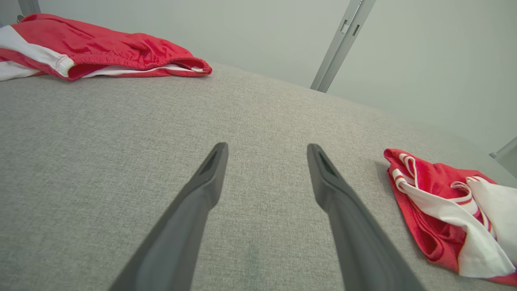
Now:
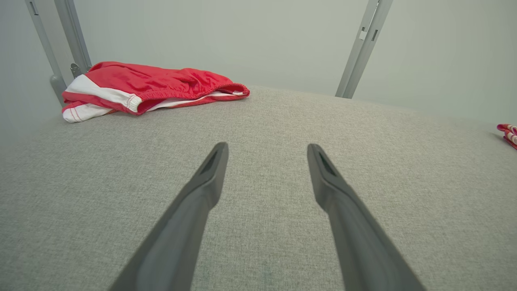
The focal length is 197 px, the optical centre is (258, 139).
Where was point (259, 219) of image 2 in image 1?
hidden
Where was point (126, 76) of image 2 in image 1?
[61, 34]
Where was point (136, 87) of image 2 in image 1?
[73, 47]
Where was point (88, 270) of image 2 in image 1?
out of view
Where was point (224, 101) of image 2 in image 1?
[180, 76]
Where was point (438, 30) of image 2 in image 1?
[417, 34]
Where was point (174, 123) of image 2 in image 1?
[112, 94]
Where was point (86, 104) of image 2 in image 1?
[7, 61]
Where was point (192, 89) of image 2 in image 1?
[143, 57]
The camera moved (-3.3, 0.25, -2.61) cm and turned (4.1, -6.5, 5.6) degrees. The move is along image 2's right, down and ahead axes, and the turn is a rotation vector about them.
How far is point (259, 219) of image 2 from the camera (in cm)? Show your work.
Match in image 1: hidden, so can't triangulate
Depth ≈ 18.6 cm
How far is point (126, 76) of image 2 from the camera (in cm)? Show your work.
Match in image 1: (61, 34)
Lens distortion: too large to triangulate
Depth ≈ 31.6 cm
